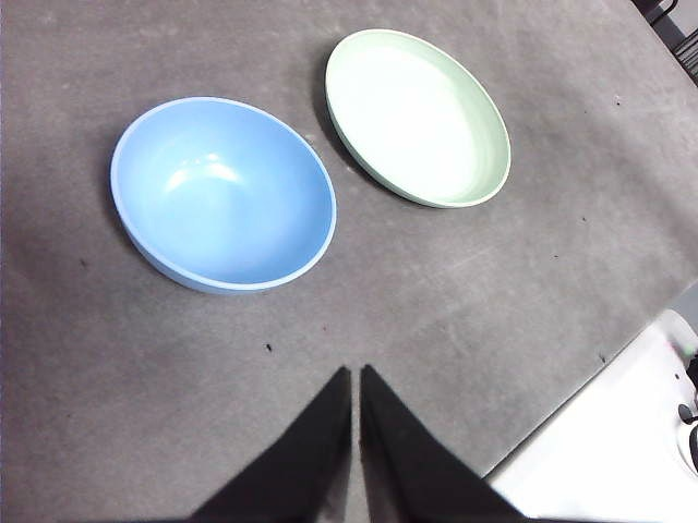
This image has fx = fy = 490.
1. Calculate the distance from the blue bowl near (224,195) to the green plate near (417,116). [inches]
about 9.2 inches
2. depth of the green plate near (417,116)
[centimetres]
about 49.5 centimetres
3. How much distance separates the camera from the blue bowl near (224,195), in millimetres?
about 350 millimetres
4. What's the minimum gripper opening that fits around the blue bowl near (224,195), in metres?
about 0.137 metres
